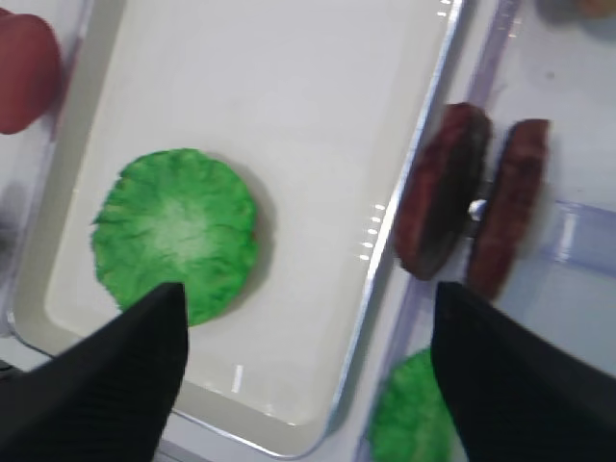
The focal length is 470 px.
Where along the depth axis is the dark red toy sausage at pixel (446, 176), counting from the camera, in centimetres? 19.9 cm
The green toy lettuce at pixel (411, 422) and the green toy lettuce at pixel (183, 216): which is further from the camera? the green toy lettuce at pixel (183, 216)
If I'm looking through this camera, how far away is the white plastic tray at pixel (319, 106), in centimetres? 31.1 cm
